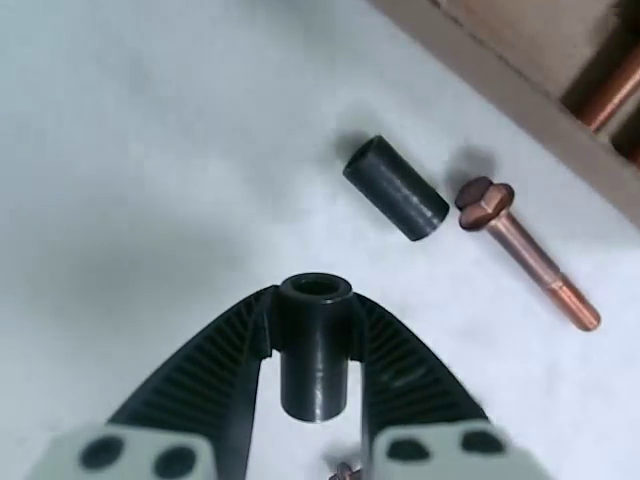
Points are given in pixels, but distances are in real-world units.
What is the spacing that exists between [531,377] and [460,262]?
0.060 metres

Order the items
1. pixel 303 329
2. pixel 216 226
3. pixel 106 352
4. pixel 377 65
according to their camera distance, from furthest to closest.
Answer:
1. pixel 106 352
2. pixel 216 226
3. pixel 377 65
4. pixel 303 329

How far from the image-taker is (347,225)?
0.161 m

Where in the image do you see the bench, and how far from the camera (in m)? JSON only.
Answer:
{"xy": [151, 150], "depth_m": 0.154}

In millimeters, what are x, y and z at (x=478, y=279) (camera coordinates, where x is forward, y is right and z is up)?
(167, 55, -15)

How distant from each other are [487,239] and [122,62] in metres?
0.136

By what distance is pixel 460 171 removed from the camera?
0.153 metres

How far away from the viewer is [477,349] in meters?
0.178

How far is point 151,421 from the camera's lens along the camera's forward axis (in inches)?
3.32

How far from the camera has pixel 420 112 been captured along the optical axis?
0.481ft

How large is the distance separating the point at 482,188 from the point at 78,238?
143 millimetres

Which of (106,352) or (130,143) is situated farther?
(106,352)

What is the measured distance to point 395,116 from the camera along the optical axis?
0.484 ft

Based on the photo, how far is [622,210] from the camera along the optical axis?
155mm

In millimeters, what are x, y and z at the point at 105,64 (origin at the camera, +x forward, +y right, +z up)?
(144, -71, 56)

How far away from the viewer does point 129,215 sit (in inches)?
6.38

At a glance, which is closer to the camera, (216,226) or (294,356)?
(294,356)

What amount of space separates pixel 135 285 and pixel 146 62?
0.264ft
